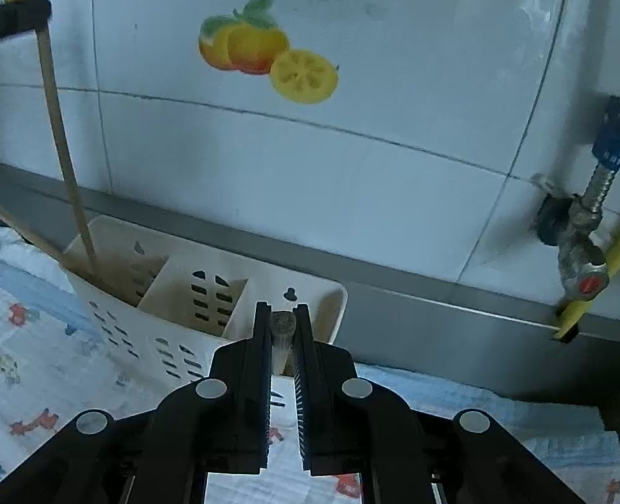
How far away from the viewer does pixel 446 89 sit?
0.216 metres

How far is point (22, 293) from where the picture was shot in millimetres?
351

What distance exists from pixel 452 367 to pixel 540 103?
0.822ft

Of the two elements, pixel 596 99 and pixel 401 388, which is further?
pixel 401 388

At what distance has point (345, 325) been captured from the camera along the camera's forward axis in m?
0.339

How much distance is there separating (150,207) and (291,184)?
14.1 cm

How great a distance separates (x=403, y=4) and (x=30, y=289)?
1.499 ft

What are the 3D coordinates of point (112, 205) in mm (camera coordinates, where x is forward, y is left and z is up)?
(330, 188, 42)

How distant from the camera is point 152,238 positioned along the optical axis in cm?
26.8

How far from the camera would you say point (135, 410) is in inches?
11.66

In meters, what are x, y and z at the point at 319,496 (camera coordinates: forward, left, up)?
(0.269, -0.012, -0.201)

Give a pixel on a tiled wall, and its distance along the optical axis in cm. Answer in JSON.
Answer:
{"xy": [401, 143], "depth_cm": 24.8}

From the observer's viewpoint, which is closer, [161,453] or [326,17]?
[161,453]

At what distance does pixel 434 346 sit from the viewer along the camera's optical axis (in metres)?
0.331

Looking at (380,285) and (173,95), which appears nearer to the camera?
(173,95)

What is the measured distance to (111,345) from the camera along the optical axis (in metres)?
0.295

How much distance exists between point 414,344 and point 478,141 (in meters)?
0.188

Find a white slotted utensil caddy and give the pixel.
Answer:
(178, 324)

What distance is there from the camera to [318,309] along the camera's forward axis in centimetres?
26.5
